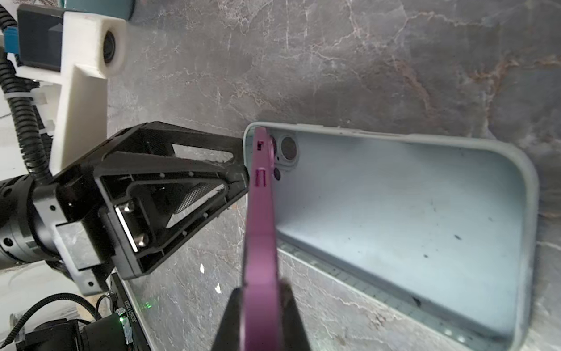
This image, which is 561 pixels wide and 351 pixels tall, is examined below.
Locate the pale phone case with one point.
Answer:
(400, 224)

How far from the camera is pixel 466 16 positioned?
11.1 cm

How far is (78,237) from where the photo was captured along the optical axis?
15.9 cm

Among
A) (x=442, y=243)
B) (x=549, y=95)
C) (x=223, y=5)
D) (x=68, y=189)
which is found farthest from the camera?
(x=223, y=5)

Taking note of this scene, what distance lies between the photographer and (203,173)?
172mm

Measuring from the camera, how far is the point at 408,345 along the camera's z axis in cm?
15.6

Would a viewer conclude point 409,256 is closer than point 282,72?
Yes

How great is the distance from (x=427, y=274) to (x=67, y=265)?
18.0cm

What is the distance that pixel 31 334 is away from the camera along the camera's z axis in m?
0.418

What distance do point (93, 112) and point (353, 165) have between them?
158 millimetres

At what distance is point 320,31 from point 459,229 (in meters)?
0.108

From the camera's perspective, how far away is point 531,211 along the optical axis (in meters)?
0.110

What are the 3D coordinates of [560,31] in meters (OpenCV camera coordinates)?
(0.087, -0.042, 0.095)

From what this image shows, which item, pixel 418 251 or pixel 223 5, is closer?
pixel 418 251

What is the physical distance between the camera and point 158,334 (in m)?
0.434

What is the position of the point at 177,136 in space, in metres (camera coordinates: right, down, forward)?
(-0.073, -0.027, 0.208)

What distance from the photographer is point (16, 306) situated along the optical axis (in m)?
0.683

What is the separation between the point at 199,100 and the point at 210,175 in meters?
0.114
